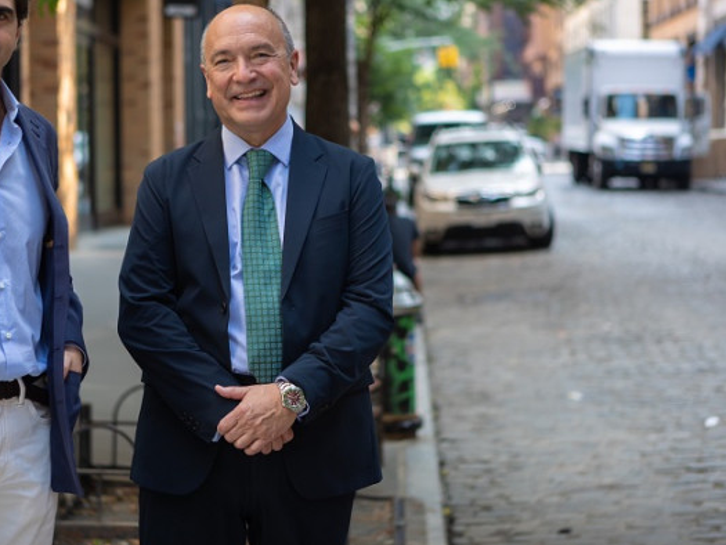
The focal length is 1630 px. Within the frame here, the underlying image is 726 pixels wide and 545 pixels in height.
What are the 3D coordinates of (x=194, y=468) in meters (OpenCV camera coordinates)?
(-0.40, 0.46, 3.84)

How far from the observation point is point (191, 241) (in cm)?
379

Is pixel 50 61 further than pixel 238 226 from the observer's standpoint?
Yes

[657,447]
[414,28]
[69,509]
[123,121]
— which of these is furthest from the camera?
[414,28]

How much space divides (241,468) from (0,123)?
0.99m

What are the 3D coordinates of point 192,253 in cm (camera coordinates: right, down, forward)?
(-40, -4, 379)

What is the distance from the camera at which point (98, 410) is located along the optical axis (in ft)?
30.6

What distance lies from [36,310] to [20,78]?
489 inches

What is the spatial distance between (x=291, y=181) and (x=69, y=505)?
375 cm

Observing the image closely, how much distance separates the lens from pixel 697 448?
9125 mm

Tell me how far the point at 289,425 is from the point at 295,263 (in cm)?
37

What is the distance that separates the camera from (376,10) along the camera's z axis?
115 feet

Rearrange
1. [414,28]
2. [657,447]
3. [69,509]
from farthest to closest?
[414,28], [657,447], [69,509]

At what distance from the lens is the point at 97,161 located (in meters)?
23.9

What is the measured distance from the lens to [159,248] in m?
3.82

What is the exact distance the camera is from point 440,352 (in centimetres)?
1357

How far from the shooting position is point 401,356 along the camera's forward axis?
30.4 feet

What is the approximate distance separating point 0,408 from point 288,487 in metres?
0.78

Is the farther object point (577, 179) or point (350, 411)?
point (577, 179)

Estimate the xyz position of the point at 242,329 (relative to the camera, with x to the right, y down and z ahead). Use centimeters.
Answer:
(-28, 13, 380)

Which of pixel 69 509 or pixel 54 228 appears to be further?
pixel 69 509

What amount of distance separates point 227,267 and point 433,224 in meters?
19.6

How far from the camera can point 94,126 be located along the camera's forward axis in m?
23.7
